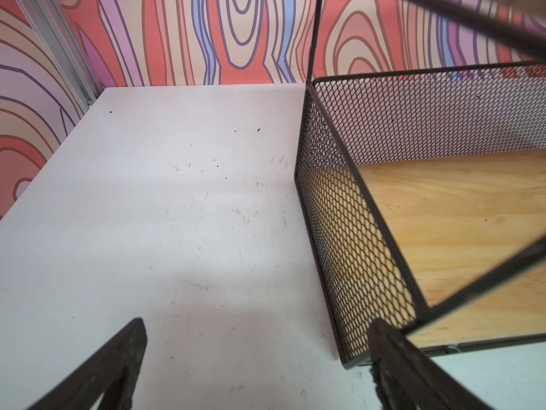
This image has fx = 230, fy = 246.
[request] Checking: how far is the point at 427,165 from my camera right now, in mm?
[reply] The camera is 240 mm from the point at 427,165.
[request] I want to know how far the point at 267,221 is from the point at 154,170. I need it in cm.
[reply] ~14 cm
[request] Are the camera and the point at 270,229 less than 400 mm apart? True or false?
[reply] true
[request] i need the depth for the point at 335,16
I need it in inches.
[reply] It's roughly 14 in from the lens.
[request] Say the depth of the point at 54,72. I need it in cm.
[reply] I'd say 32 cm.
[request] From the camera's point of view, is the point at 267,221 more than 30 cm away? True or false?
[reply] false
